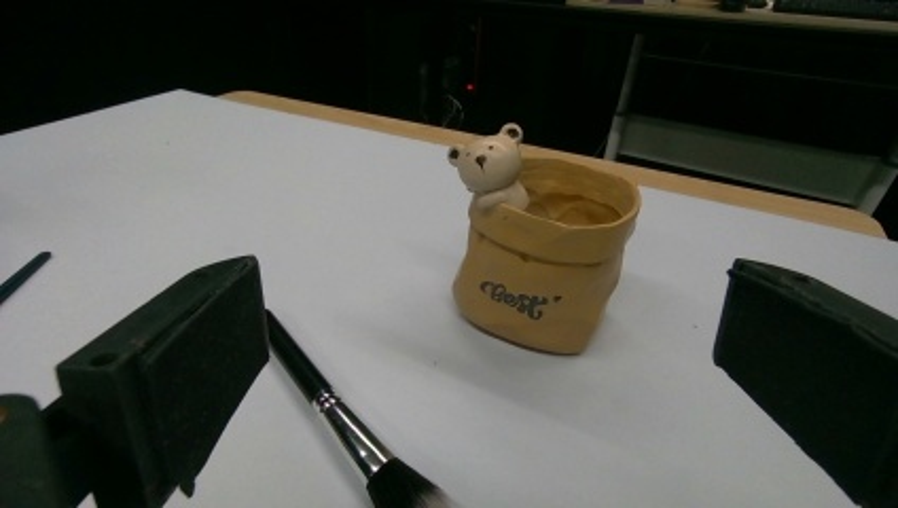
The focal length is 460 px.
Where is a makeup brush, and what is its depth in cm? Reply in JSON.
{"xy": [382, 470], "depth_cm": 16.6}
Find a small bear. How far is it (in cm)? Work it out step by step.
Location: (488, 164)
Opposite edges: (484, 138), (491, 208)
Apparent span = √((491 − 484)² + (208 − 138)²) = 70 px
Physical span ≈ 3.0 cm
Distance from the camera = focal length × physical span / apparent span = 460 × 3.0 / 70 = 19.7 cm
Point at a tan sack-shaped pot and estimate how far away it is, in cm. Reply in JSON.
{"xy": [536, 276], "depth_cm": 20.3}
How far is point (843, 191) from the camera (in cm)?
138.8
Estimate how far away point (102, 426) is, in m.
0.05
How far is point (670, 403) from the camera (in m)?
0.21
